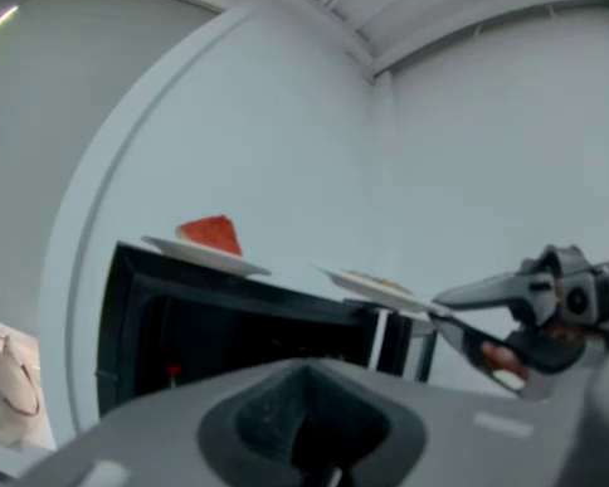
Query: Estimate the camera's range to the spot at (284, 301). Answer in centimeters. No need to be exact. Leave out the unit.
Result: 19
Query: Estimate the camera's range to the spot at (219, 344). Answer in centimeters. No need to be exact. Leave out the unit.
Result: 41
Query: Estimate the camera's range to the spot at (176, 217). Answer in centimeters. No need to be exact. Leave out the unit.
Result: 44
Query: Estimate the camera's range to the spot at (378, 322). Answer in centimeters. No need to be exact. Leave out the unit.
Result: 29
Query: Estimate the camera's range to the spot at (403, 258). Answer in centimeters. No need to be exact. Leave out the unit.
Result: 68
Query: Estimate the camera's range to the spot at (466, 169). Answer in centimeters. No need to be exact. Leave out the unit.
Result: 61
